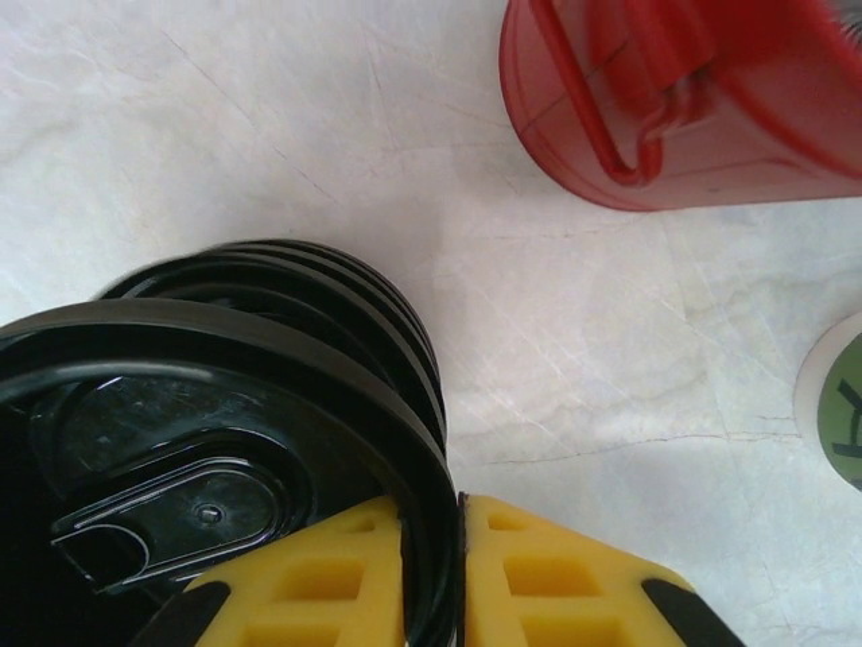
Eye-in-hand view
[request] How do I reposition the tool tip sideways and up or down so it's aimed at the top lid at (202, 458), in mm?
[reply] 40 mm left, then 11 mm up
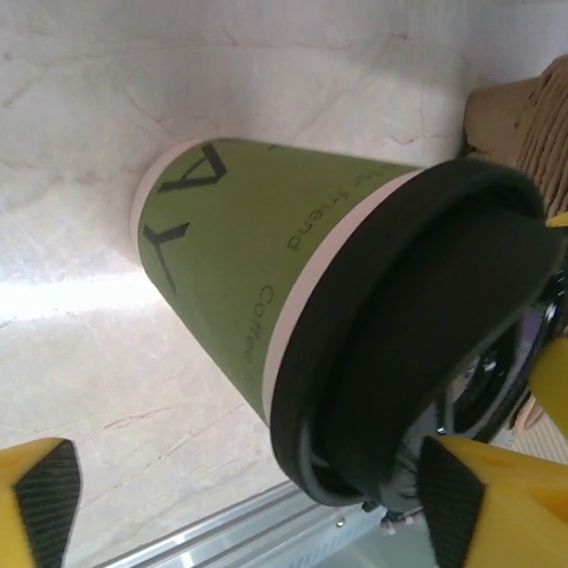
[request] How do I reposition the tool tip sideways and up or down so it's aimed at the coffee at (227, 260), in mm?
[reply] 5 mm left, then 29 mm up
